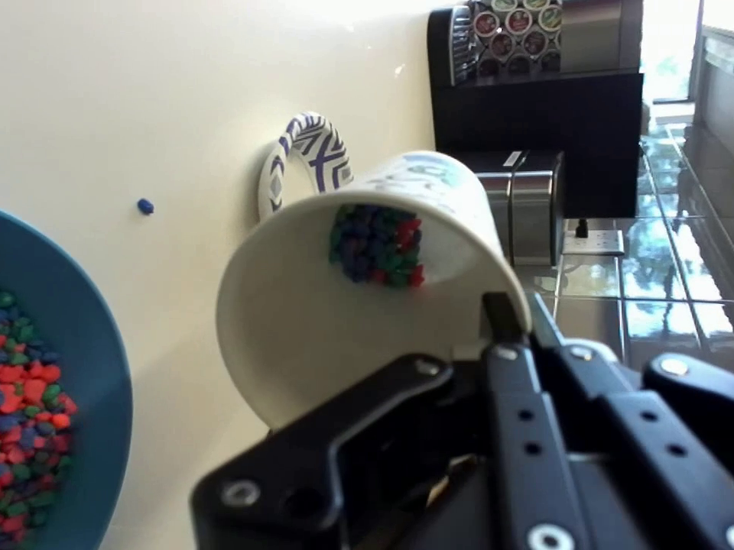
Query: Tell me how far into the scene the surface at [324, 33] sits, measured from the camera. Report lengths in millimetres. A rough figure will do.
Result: 536mm
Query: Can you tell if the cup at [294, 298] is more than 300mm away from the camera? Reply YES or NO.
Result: NO
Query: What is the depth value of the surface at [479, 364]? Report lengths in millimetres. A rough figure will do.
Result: 128mm
